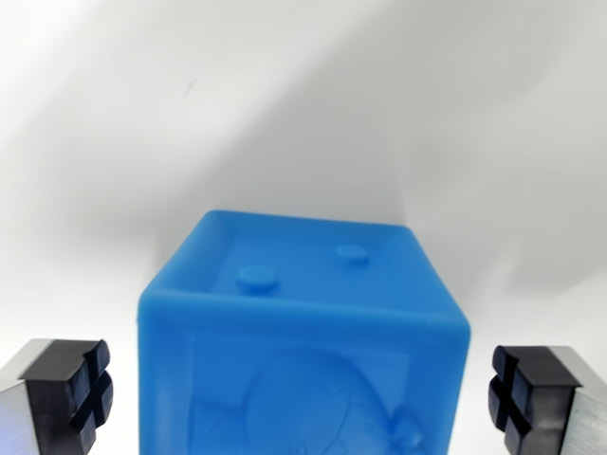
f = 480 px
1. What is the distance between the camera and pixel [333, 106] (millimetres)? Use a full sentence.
The camera sees pixel [333, 106] at a depth of 115 mm.
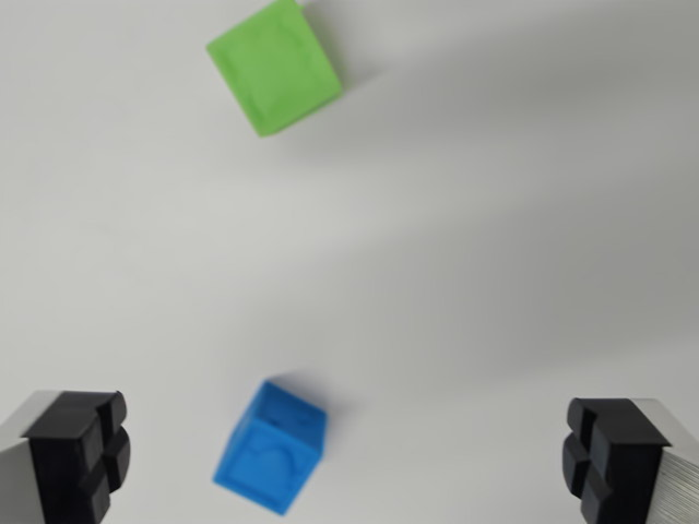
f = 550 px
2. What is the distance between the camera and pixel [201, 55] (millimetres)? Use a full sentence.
The camera sees pixel [201, 55] at a depth of 344 mm.
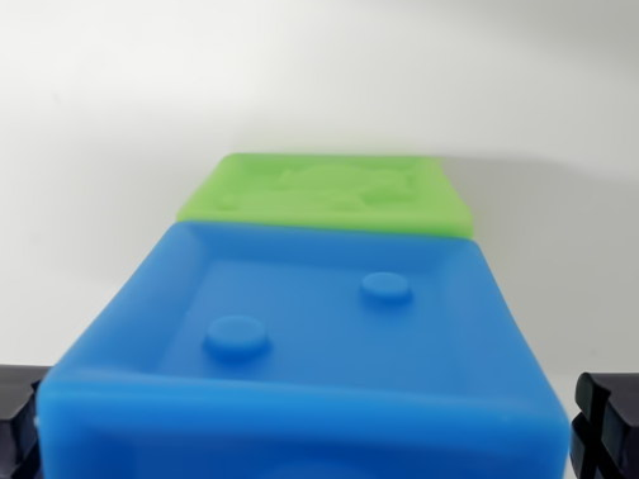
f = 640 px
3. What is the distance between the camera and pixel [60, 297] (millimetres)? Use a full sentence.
The camera sees pixel [60, 297] at a depth of 177 mm.
